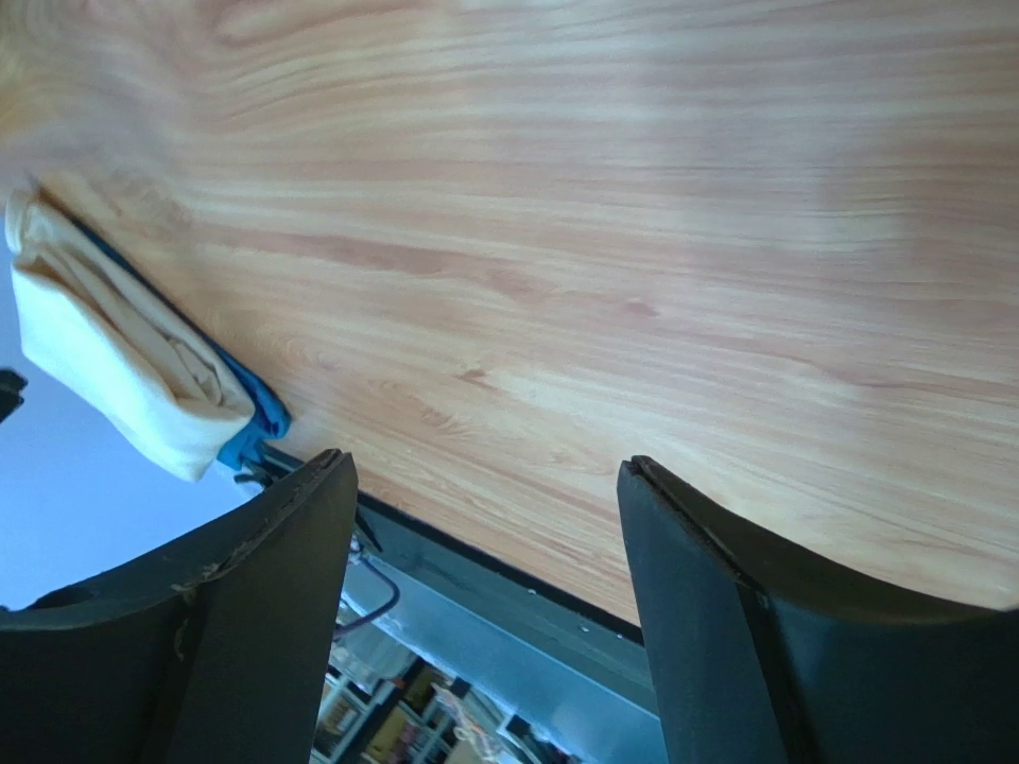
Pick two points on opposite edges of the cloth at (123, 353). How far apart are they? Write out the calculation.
Real size ≈ 19.1 cm
Endpoints: (13, 259), (227, 442)
Apparent size = √((227 − 13)² + (442 − 259)²) = 282 px
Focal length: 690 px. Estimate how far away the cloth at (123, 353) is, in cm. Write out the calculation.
Distance from the camera = focal length × real size / apparent size = 690 × 19.1 / 282 = 46.7 cm
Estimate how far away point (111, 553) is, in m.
0.873
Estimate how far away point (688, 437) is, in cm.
23.6
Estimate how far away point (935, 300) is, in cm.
14.4
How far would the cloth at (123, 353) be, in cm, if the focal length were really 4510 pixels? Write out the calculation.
Distance from the camera = focal length × real size / apparent size = 4510 × 19.1 / 282 = 305.5 cm
